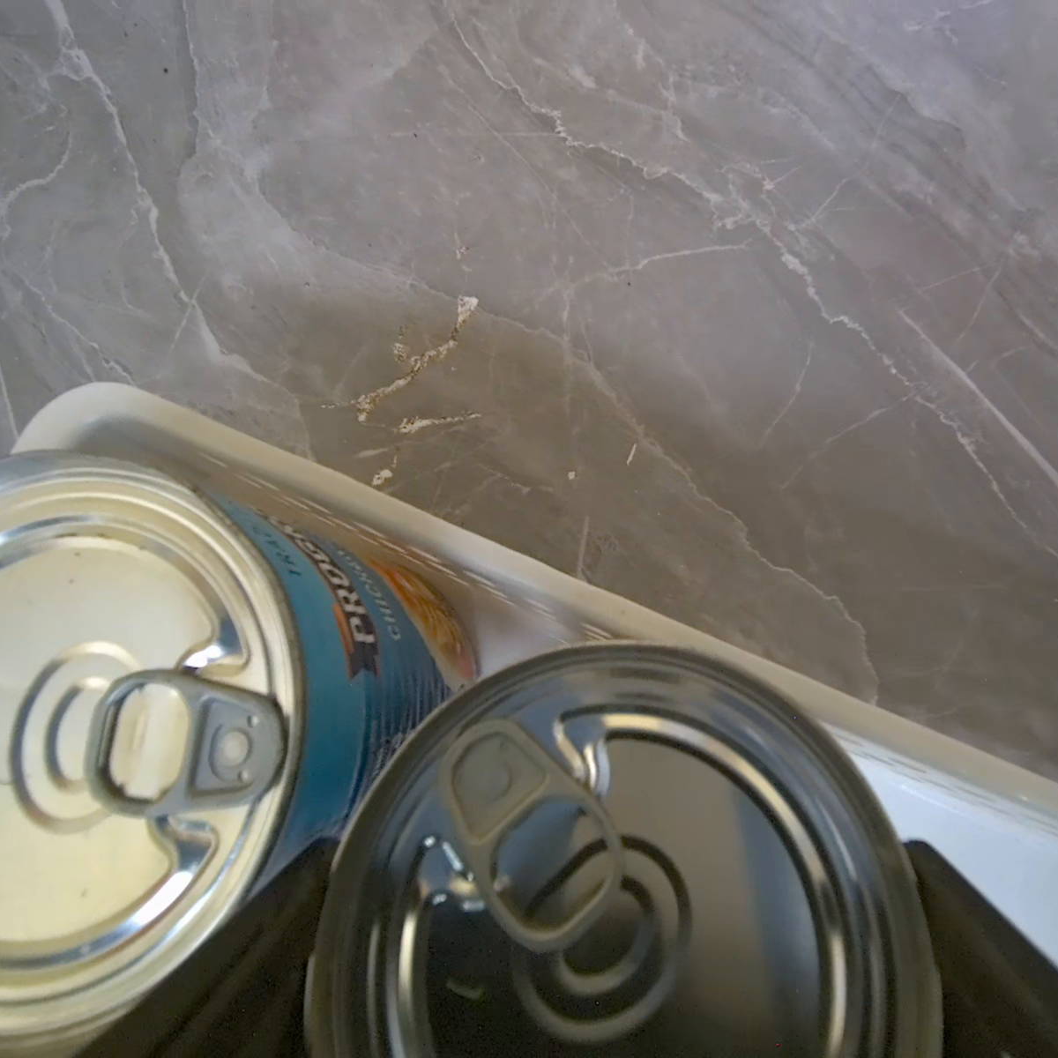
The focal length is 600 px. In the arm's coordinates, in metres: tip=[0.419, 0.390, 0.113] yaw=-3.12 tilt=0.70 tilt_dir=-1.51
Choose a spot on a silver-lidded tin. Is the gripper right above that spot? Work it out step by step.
Silver-lidded tin: pixel (597, 871)
Where the gripper would land: (613, 873)
Gap right in the image ≈ -0.002 m
Gap up in the image ≈ 0.004 m
Image right, in the arm's axes = (cos(yaw), sin(yaw)) = (cos(-3.12), sin(-3.12)) = (-1.000, -0.022)
Image up, in the arm's axes = (-sin(yaw), cos(yaw)) = (0.022, -1.000)
Move = gap right · image right + gap up · image up = -0.002 · (-1.000, -0.022) + 0.004 · (0.022, -1.000) = (0.002, -0.004) m
New position = tip + move = (0.419, 0.390) + (0.002, -0.004) = (0.421, 0.386) m
Length of the move = √(0.002² + (-0.004)²) = 0.004 m
Lined up (within 0.02 m)? 0.004 < 0.02, so yes
